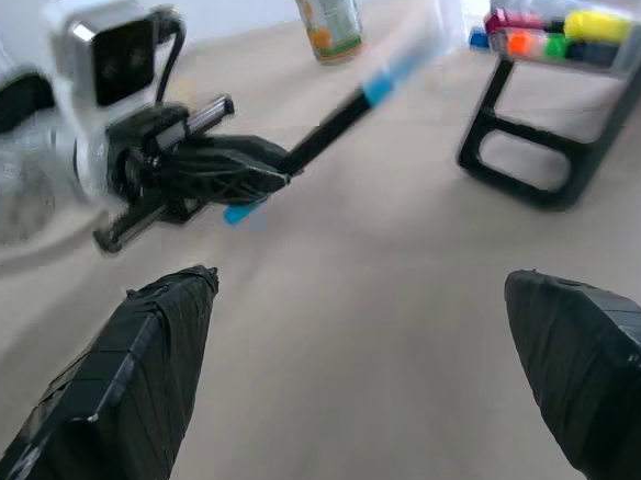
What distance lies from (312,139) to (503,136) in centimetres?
13.9

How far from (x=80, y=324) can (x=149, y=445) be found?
249 millimetres

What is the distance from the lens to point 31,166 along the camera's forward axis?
23.8 cm

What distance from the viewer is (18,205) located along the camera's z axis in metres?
0.242

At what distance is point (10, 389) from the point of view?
25.2cm

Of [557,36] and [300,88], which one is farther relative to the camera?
[300,88]

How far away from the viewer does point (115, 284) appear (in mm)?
295

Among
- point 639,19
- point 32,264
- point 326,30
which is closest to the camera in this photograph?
point 639,19

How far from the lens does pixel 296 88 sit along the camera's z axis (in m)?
0.466

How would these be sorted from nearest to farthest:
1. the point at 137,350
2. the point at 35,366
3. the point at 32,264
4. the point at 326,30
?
the point at 137,350 → the point at 35,366 → the point at 32,264 → the point at 326,30

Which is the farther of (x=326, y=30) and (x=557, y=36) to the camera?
(x=326, y=30)

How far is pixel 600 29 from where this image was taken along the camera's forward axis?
0.645ft

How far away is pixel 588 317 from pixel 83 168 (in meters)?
0.239

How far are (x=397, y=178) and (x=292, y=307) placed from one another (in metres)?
0.115

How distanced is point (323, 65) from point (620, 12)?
340 millimetres

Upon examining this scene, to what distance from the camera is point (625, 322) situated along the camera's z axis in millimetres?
66

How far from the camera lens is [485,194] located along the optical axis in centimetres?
24.6

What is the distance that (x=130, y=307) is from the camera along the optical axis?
7.2cm

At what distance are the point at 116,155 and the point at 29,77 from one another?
80mm

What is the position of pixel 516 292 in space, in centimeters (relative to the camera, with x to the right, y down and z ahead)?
(4.3, 1.2, 9.5)

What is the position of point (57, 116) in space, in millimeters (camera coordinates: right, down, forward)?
(-147, -69, 239)

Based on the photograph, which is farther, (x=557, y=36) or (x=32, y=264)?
(x=32, y=264)

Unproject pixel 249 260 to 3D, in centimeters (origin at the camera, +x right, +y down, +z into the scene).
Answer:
(-4.4, 1.3, 26.8)
